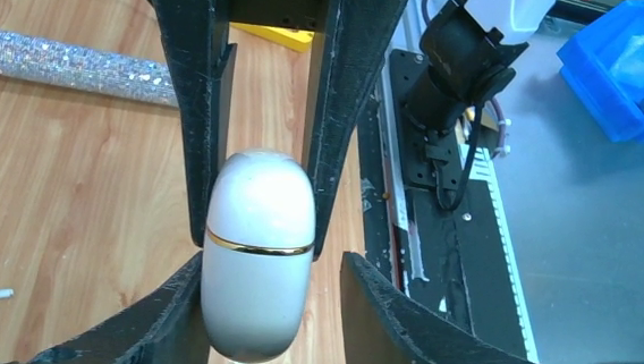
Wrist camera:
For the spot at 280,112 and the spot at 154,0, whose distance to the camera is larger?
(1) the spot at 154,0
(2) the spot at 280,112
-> 2
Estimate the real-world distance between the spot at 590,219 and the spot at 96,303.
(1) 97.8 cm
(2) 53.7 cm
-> 2
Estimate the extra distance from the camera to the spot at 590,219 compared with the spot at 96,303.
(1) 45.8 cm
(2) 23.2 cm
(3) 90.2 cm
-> 2
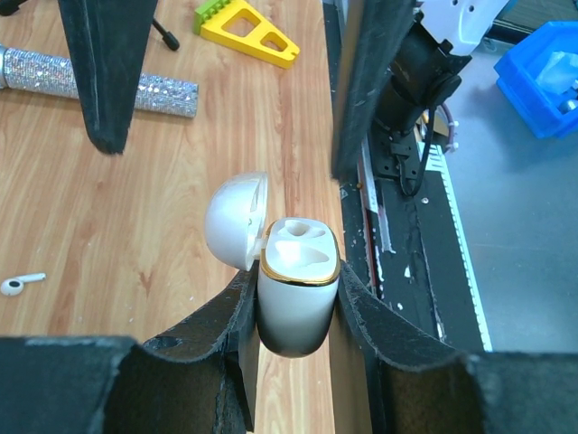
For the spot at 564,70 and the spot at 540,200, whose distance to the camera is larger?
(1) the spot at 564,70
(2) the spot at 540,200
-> 1
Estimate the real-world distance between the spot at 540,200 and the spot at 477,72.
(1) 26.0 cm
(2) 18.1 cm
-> 1
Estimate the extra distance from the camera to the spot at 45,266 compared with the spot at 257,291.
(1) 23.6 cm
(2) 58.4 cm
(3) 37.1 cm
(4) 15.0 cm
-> 1
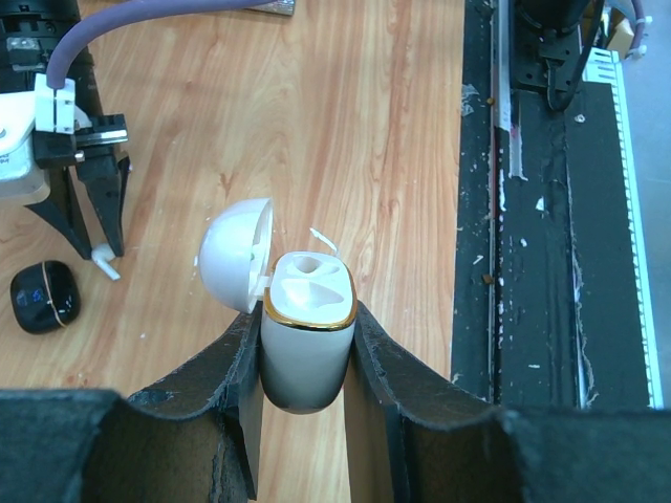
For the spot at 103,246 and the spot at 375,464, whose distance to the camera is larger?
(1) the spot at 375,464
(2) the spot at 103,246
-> 2
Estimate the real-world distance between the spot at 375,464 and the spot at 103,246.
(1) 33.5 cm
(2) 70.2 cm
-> 1
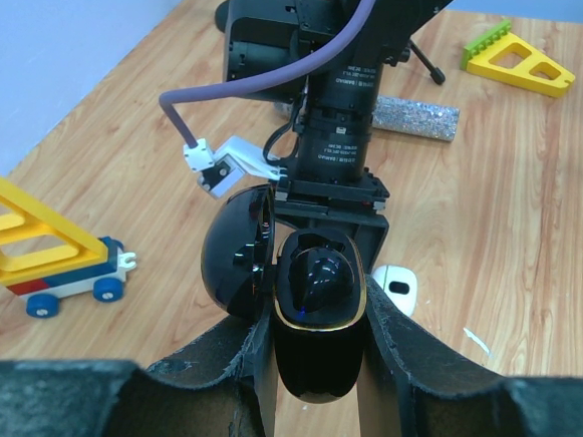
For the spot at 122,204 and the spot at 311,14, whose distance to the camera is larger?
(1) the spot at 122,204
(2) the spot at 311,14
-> 1
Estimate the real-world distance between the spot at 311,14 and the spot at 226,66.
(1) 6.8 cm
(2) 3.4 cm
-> 1
